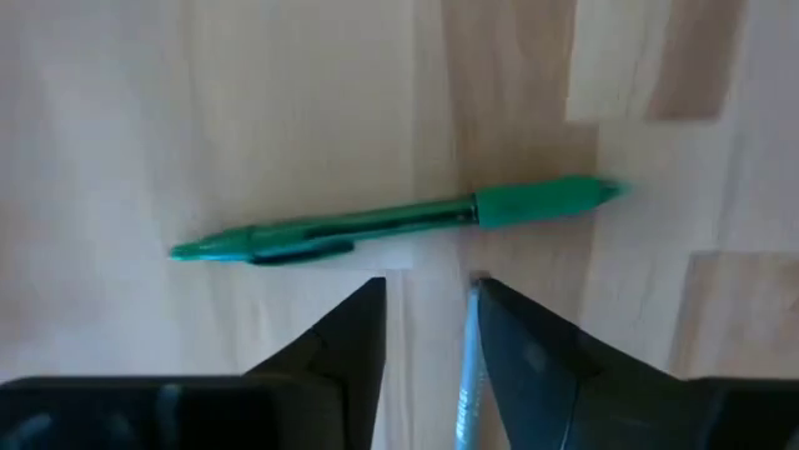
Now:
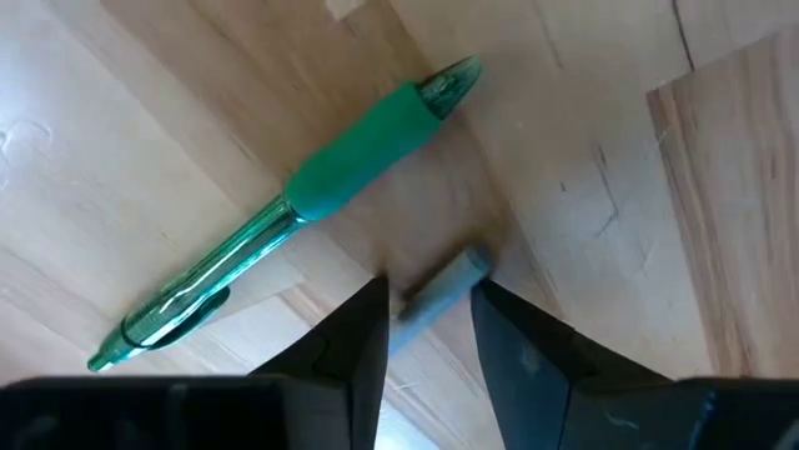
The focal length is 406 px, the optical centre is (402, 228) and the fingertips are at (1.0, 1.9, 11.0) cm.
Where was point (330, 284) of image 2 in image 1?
[427, 281]
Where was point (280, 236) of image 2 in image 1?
[423, 224]
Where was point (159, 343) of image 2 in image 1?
[267, 259]
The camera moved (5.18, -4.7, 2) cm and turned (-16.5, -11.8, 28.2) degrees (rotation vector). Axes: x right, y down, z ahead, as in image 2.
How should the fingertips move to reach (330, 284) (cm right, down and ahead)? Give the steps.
Same point in image 1: (427, 281)
Lens distortion: small
Without the rotation = (427, 281) rotated by (16.5, 11.8, -28.2) degrees = (505, 127)
Disparity in x = 505 - 330 = 175 px
Pixels from centre = 505 - 402 = 103 px
Depth = (focal length * move right - pixels from centre * move ahead) / disparity = (406 * 5.18 - 103 * 2) / 175 = (2103.08 - 206) / 175 = 1897.08 / 175 = 10.8 cm
Right of the camera = (x - centre x) * depth / focal length = (330 - 402) * 10.8 / 406 = -1.9 cm
Down from the camera = (y - centre y) * depth / focal length = (284 - 228) * 10.8 / 406 = 1.5 cm
From the fingertips = (right, down, depth) - fingertips = (-1.9, 1.5, 10.8) - (1.0, 1.9, 11.0) = (-2.9, -0.4, -0.2) cm
Is that point where the fingertips would close? maybe
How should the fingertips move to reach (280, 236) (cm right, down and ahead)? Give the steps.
Same point in image 1: (423, 224)
Lens distortion: small
Without the rotation = (423, 224) rotated by (16.5, 11.8, -28.2) degrees = (474, 74)
Disparity in x = 474 - 280 = 194 px
Pixels from centre = 474 - 402 = 72 px
Depth = (focal length * move right - pixels from centre * move ahead) / disparity = (406 * 5.18 - 72 * 2) / 194 = (2103.08 - 144) / 194 = 1959.08 / 194 = 10.1 cm
Right of the camera = (x - centre x) * depth / focal length = (280 - 402) * 10.1 / 406 = -3.0 cm
Down from the camera = (y - centre y) * depth / focal length = (236 - 228) * 10.1 / 406 = 0.2 cm
From the fingertips = (right, down, depth) - fingertips = (-3.0, 0.2, 10.1) - (1.0, 1.9, 11.0) = (-4.0, -1.7, -0.9) cm
Is that point where the fingertips would close? no
